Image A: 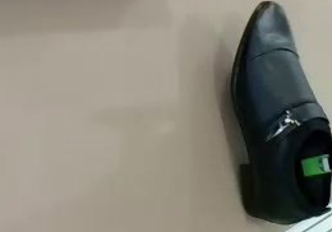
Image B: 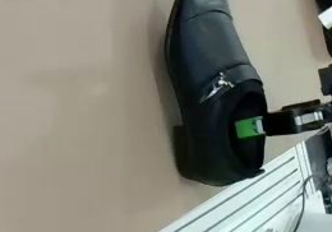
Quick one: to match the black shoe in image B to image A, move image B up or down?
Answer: down
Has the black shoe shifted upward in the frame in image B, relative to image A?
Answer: yes
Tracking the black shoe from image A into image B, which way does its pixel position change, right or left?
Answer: left
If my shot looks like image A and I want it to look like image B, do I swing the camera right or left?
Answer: right
